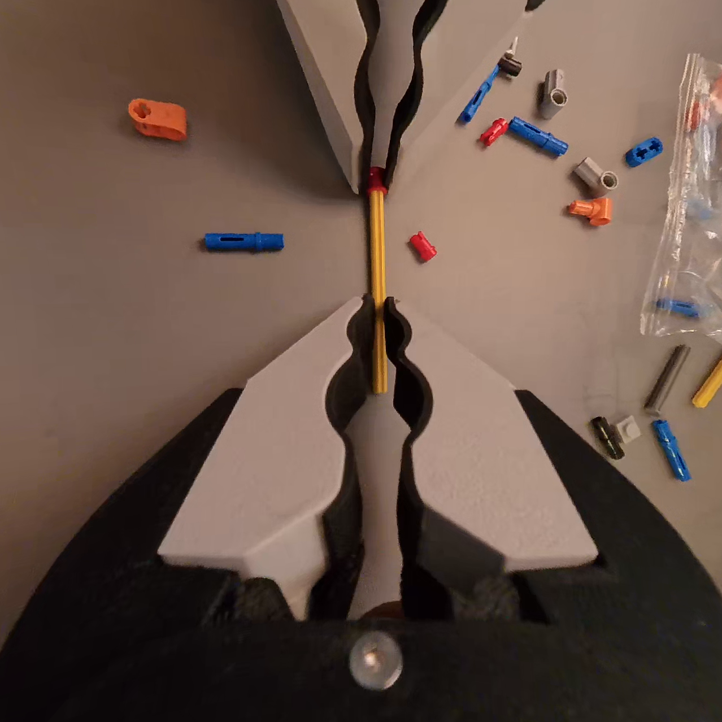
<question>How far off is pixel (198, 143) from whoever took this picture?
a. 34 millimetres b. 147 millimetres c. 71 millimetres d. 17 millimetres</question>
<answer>b</answer>
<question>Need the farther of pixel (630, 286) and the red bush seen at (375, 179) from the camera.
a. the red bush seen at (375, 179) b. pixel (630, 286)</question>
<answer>b</answer>
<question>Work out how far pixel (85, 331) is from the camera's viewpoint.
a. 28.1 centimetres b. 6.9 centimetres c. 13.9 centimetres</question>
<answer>c</answer>
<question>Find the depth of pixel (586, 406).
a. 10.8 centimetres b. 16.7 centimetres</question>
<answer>b</answer>
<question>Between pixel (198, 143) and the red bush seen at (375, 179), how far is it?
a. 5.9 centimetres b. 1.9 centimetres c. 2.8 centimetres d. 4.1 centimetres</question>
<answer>a</answer>
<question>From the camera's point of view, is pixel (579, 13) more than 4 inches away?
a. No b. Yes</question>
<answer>b</answer>
